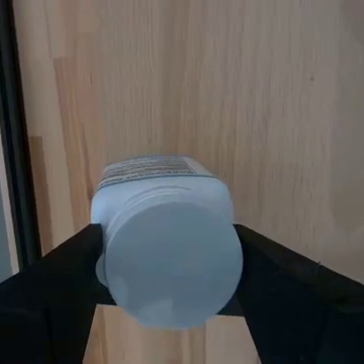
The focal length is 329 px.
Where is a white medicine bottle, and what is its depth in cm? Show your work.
Position in the image: (164, 254)
Edges: (103, 248), (237, 236)
Apparent size = √((237 - 103)² + (248 - 236)²) = 135 px
True size ≈ 3.7 cm
Distance from the camera = focal length · true size / apparent size = 329 · 3.7 / 135 = 9.0 cm
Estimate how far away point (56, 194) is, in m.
0.35
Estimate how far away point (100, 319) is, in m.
0.36
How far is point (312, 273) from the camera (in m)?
0.07
